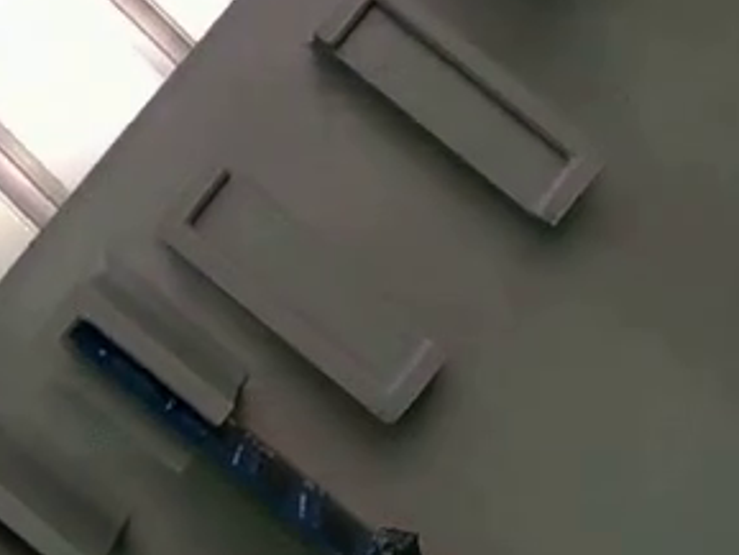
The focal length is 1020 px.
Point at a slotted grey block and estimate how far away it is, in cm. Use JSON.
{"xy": [456, 93], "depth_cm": 19.2}
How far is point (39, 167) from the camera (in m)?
0.207
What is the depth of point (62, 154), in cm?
20.6
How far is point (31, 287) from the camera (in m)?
0.199
